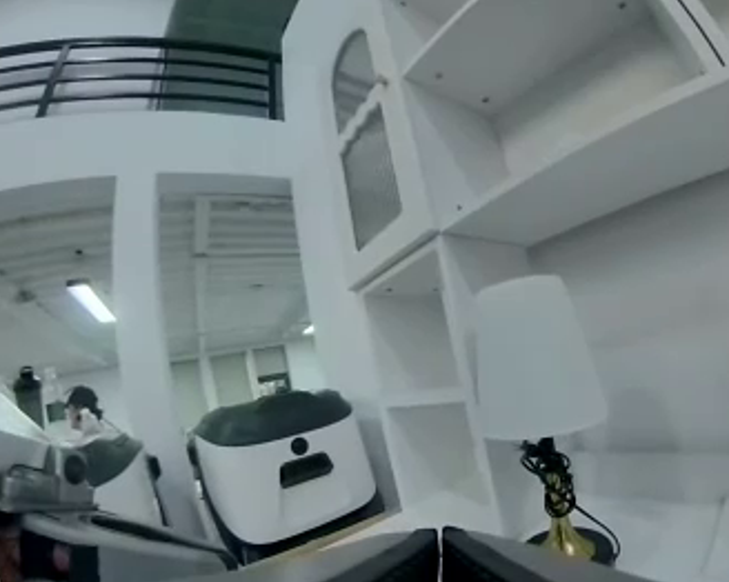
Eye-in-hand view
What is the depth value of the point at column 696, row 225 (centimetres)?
35.8
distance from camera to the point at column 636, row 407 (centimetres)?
42.5
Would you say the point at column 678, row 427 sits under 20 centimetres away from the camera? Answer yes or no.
No.
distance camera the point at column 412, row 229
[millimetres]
546
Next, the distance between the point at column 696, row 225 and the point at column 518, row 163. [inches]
14.6
